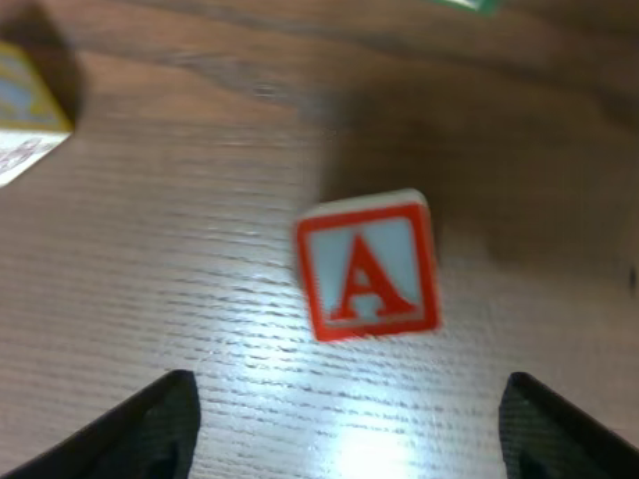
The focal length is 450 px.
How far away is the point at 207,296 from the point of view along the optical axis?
14.0cm

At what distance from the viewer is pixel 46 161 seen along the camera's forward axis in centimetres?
14.2

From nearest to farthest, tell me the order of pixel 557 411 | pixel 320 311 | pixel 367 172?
pixel 557 411 → pixel 320 311 → pixel 367 172

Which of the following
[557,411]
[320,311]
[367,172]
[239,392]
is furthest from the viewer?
[239,392]

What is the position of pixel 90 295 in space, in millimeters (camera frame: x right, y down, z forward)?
(-73, 18, 148)

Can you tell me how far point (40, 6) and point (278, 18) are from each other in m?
0.071

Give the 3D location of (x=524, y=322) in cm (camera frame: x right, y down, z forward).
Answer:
(5.8, 2.3, 12.4)

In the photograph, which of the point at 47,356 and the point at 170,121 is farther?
the point at 47,356

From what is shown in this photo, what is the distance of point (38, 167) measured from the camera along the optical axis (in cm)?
14.3

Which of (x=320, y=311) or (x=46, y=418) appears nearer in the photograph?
(x=320, y=311)

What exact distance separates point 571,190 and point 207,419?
129mm

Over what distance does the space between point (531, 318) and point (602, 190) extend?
3.9 centimetres

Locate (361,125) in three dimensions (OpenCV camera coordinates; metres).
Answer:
(0.012, -0.031, 0.122)

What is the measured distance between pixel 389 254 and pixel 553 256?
0.174 feet

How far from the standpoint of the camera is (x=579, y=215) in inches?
4.56

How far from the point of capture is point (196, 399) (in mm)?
100

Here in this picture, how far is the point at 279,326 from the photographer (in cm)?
13.8

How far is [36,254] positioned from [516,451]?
148mm

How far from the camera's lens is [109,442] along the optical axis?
0.066 meters

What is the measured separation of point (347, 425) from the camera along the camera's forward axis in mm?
139

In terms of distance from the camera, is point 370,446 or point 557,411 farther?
point 370,446

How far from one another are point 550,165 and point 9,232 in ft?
0.539

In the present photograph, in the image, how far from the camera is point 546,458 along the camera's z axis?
7.2cm
